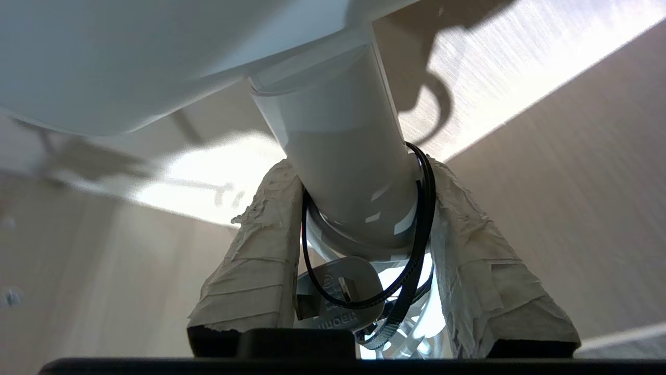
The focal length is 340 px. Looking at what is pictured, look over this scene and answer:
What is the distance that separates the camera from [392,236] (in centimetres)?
12.2

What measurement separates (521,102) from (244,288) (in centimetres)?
21.2

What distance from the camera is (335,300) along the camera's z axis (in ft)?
0.362

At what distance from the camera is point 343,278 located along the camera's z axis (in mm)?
115

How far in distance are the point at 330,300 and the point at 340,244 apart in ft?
0.072

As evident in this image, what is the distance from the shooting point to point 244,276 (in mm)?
88

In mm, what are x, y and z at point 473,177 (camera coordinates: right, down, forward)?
(98, -9, 229)

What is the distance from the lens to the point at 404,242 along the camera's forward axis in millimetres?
124

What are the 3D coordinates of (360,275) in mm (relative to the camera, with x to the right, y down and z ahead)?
(10, 29, 115)

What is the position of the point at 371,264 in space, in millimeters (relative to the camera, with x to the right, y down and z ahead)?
(15, 28, 124)

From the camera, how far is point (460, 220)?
10.2 centimetres

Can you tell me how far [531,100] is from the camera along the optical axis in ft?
0.699

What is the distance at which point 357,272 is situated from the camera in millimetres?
115

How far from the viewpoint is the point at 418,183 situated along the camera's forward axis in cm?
12.3

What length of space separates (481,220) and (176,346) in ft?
0.535
